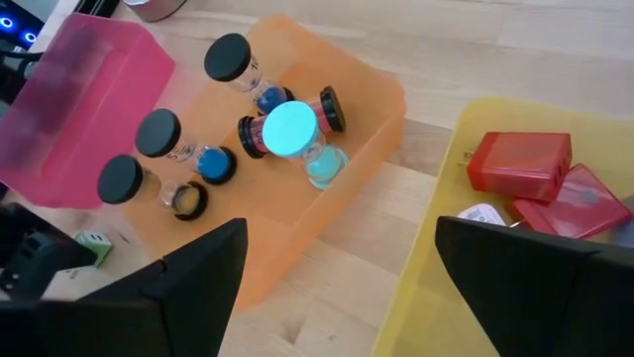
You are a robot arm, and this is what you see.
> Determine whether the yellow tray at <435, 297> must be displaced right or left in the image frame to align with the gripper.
left
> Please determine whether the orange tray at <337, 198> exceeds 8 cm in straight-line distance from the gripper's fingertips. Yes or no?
yes
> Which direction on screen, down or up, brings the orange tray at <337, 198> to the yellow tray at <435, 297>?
down
